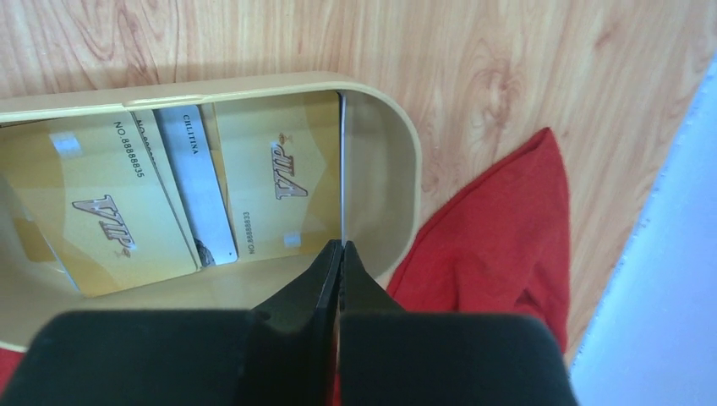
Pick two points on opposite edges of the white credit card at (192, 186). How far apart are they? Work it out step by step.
True span ≈ 1.8 cm
Endpoints: (179, 190), (216, 180)
Apparent span = √((216 - 179)² + (190 - 180)²) = 38 px
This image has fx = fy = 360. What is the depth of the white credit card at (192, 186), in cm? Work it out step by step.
Depth = focal length × true span / apparent span = 360 × 1.8 / 38 = 17.1 cm
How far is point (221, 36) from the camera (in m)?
0.15
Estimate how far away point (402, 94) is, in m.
0.19
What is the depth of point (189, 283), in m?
0.18
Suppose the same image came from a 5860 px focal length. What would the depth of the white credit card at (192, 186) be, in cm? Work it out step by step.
Depth = focal length × true span / apparent span = 5860 × 1.8 / 38 = 277.6 cm
